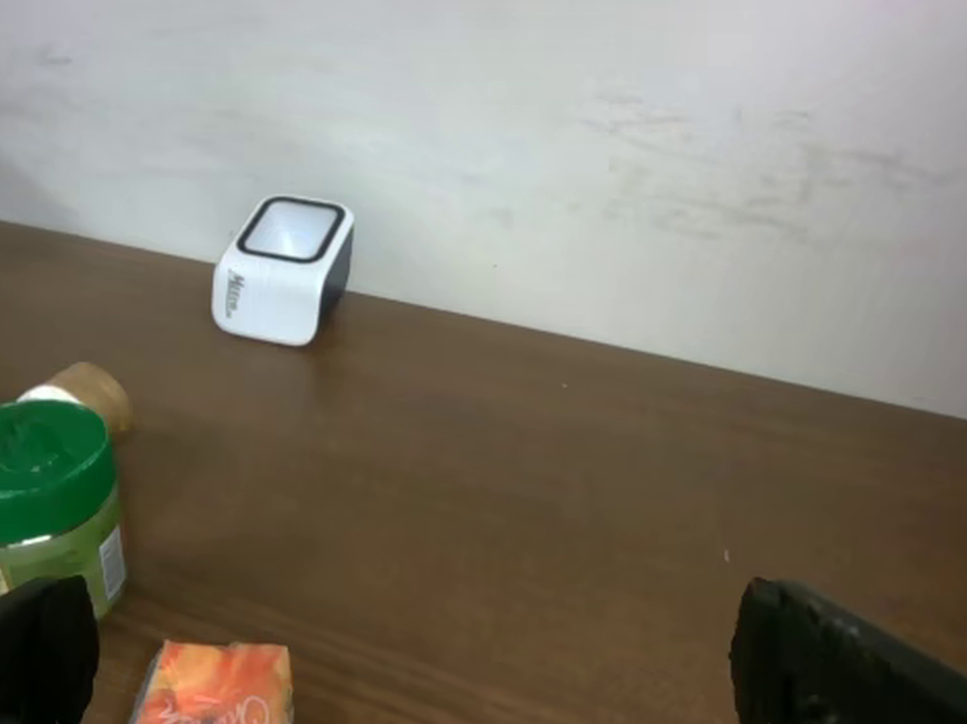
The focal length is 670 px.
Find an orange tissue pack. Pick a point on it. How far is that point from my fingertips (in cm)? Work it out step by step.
Where the fingertips would meet: pixel (402, 616), depth ≈ 9.5 cm
Orange tissue pack: pixel (214, 700), depth ≈ 24.0 cm
Forward = object depth − fingertip depth = 24.0 − 9.5 = 14.5 cm
Right of the fingertips ≈ -6.8 cm
Down from the fingertips ≈ 8.4 cm
Straight-line distance = √(forward² + right² + down²) = √(14.5² + (-6.8)² + 8.4²) = 18.1 cm
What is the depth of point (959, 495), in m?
0.46
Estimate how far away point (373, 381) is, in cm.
51.1
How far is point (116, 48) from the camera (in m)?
0.62
